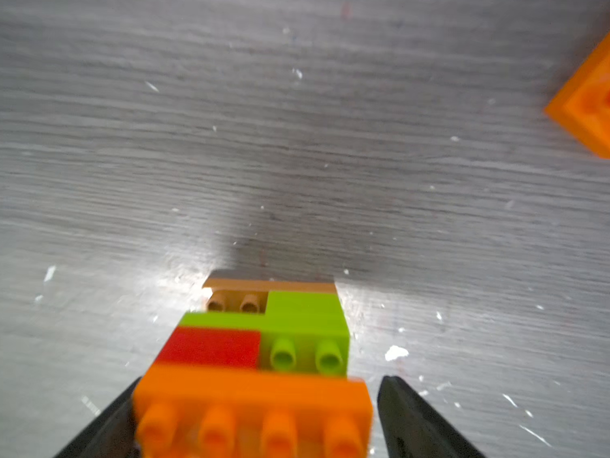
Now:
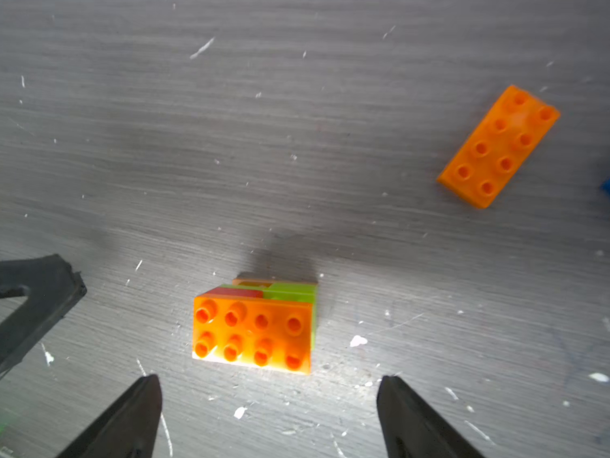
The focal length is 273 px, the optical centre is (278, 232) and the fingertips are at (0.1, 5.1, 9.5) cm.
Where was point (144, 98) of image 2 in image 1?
out of view
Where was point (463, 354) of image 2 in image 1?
[532, 358]
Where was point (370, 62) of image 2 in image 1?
out of view
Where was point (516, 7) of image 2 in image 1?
out of view
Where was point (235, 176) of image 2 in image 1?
[191, 114]
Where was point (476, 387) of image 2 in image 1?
[541, 391]
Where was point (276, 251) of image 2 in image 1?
[275, 241]
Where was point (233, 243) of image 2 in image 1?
[202, 232]
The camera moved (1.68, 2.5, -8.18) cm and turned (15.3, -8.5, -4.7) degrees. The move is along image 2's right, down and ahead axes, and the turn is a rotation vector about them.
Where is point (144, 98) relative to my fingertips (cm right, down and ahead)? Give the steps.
Match in image 1: out of view, so can't triangulate
Depth by eye: about 23.2 cm
Right of the camera: about -11.4 cm
Down from the camera: about -10.7 cm
From the fingertips = (right, down, depth) - fingertips = (-11.4, -10.7, 23.2) - (0.1, 5.1, 9.5) = (-11.5, -15.8, 13.7) cm
Is that point where the fingertips would close? no
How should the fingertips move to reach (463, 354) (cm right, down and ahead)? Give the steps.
Match in image 1: (532, 358)
Lens distortion: small
Without the rotation = (532, 358) rotated by (-15.3, 8.5, 4.7) degrees = (676, 537)
Disparity in x = 676 - 463 = 213 px
Pixels from centre = 676 - 278 = 398 px
Depth = (focal length * move right - pixels from centre * move ahead) / disparity = (273 * 1.68 - 398 * (-8.18)) / 213 = (458.64 - (-3255.64)) / 213 = 3714.28 / 213 = 17.4 cm
Right of the camera: about 11.8 cm
Down from the camera: about 7.3 cm
From the fingertips = (right, down, depth) - fingertips = (11.8, 7.3, 17.4) - (0.1, 5.1, 9.5) = (11.7, 2.2, 7.9) cm
Is that point where the fingertips would close? no
